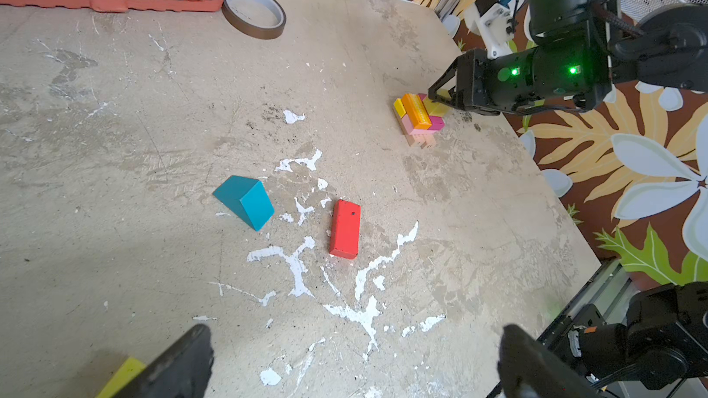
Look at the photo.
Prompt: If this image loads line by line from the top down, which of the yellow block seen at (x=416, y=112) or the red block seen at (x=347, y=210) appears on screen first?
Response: the yellow block

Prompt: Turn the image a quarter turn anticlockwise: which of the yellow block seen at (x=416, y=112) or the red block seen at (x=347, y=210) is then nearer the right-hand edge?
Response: the red block

